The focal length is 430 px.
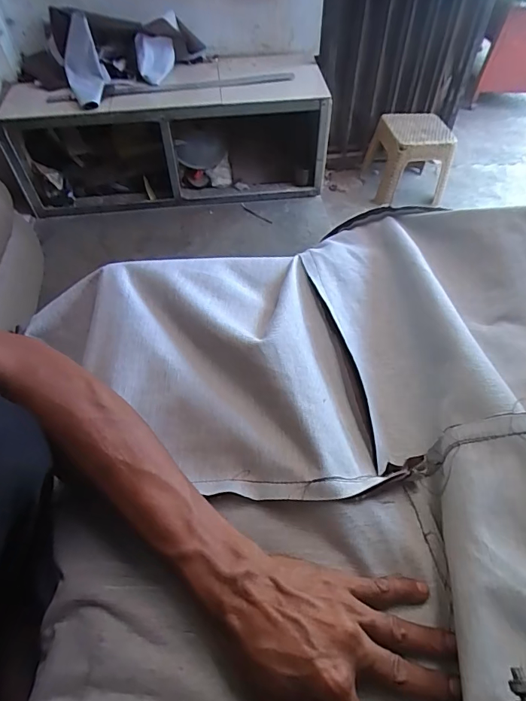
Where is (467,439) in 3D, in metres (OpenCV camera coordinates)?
(0.173, 0.075, 0.366)

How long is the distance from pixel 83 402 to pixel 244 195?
1591mm

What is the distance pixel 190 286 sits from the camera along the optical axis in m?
0.508

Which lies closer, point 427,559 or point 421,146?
point 427,559

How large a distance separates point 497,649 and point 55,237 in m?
1.809

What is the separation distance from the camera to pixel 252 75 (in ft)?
5.137

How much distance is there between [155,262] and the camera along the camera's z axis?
0.544m

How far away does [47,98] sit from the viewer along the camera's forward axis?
1.497 m

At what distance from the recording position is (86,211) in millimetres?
1720

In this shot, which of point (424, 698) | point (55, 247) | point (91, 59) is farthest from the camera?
point (55, 247)

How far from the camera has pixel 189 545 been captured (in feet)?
0.994

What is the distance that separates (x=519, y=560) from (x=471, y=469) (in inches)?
2.71

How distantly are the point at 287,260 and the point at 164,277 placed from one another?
15.6 centimetres

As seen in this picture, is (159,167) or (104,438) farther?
(159,167)

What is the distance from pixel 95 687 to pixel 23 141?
178.0cm

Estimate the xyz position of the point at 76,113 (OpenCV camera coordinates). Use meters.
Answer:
(-0.614, -0.778, 1.426)

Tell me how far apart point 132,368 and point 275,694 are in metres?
0.292

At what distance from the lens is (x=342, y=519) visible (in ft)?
1.140

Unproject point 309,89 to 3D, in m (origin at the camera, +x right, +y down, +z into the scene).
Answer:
(0.162, -0.912, 1.515)

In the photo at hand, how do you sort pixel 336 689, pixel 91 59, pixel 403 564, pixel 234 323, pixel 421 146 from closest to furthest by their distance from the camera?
pixel 336 689, pixel 403 564, pixel 234 323, pixel 91 59, pixel 421 146

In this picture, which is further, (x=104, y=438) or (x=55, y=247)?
(x=55, y=247)

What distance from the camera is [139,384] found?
0.425 m

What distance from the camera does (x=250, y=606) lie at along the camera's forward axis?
0.290 metres
